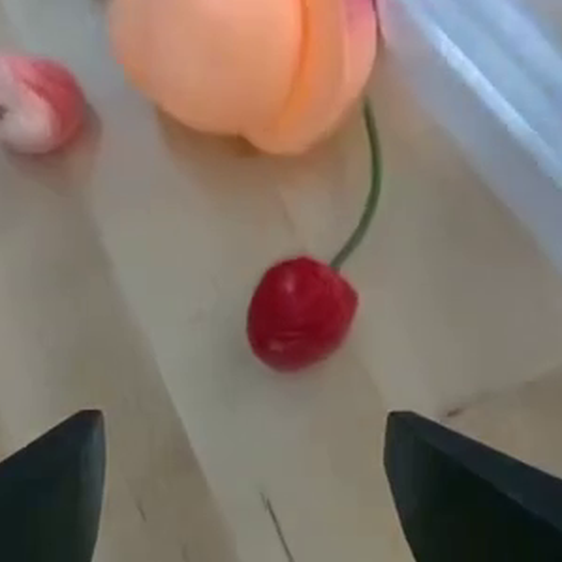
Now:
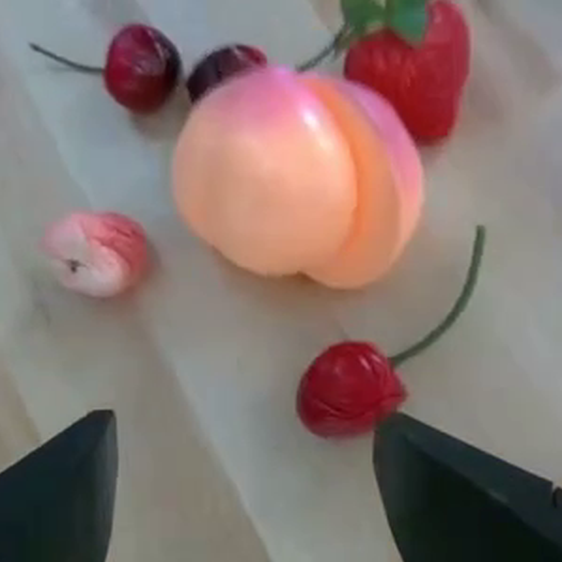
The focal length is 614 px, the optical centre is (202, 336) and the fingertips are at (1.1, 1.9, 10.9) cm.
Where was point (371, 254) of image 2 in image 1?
[311, 116]
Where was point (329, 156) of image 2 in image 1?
[276, 3]
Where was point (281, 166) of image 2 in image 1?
[225, 11]
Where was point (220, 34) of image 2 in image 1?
out of view
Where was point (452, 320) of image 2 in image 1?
[374, 204]
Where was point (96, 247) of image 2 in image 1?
[26, 92]
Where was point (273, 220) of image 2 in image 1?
[213, 71]
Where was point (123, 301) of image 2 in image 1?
[54, 159]
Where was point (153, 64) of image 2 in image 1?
out of view
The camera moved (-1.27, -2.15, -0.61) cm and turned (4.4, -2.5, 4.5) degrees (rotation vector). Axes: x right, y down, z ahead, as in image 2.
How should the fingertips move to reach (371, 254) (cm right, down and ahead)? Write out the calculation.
In image 1: (311, 116)
Lens distortion: small
Without the rotation = (311, 116) rotated by (-4.4, 2.5, -4.5) degrees = (320, 158)
Disparity in y = 158 - 254 = -96 px
Pixels from centre = 158 - 336 = -178 px
Depth = (focal length · move down - pixels from centre · move ahead) / disparity = (614 · (-2.15) - (-178) · (-0.61)) / (-96) = (-1320.1 - 108.58) / (-96) = -1428.68 / (-96) = 14.9 cm
Right of the camera = (x - centre x) · depth / focal length = (371 - 202) · 14.9 / 614 = 4.1 cm
Down from the camera = (y - centre y) · depth / focal length = (254 - 336) · 14.9 / 614 = -2.0 cm
Offset = (right, down, depth) - fingertips = (4.1, -2.0, 14.9) - (1.1, 1.9, 10.9) = (3.0, -3.9, 4.0) cm
Between the fingers? no
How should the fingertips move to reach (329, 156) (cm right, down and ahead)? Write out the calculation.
In image 1: (276, 3)
Lens distortion: small
Without the rotation = (276, 3) rotated by (-4.4, 2.5, -4.5) degrees = (276, 55)
Disparity in y = 55 - 156 = -101 px
Pixels from centre = 55 - 336 = -281 px
Depth = (focal length · move down - pixels from centre · move ahead) / disparity = (614 · (-2.15) - (-281) · (-0.61)) / (-101) = (-1320.1 - 171.41) / (-101) = -1491.51 / (-101) = 14.8 cm
Right of the camera = (x - centre x) · depth / focal length = (329 - 202) · 14.8 / 614 = 3.1 cm
Down from the camera = (y - centre y) · depth / focal length = (156 - 336) · 14.8 / 614 = -4.3 cm
Offset = (right, down, depth) - fingertips = (3.1, -4.3, 14.8) - (1.1, 1.9, 10.9) = (2.0, -6.2, 3.9) cm
Between the fingers? no
